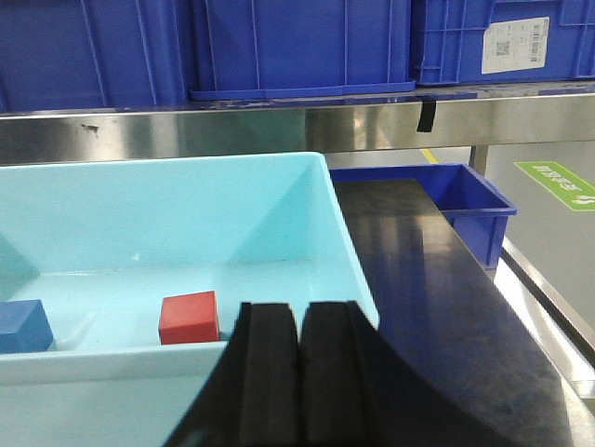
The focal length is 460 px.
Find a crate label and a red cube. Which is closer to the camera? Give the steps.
Crate label: at (513, 45), depth ~ 70.5 cm
Red cube: at (188, 318), depth ~ 29.2 cm
Depths: 29.2 < 70.5
Answer: red cube
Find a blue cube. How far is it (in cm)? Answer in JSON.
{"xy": [23, 326], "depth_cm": 29.0}
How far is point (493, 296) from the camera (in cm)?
35.7
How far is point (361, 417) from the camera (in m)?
0.07
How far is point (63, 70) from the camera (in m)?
0.59
